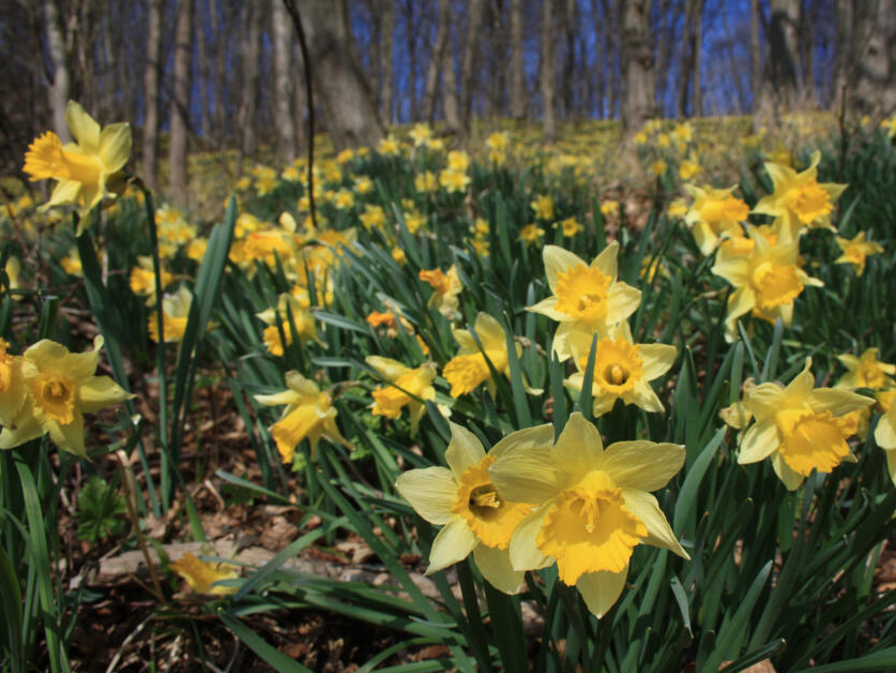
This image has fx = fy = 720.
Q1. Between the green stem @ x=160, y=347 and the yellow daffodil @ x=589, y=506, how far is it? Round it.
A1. ~15 inches

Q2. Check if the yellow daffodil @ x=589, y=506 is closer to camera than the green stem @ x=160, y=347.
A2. yep

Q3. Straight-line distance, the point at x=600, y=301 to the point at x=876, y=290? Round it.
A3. Roughly 16 inches in a straight line.

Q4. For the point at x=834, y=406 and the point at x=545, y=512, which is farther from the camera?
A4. Probably the point at x=834, y=406.

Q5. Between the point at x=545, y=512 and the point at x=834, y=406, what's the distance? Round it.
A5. It's about 6 inches.

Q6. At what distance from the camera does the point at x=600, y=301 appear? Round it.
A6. Around 14 inches.

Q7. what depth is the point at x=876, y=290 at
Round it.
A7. I'd say 26 inches.

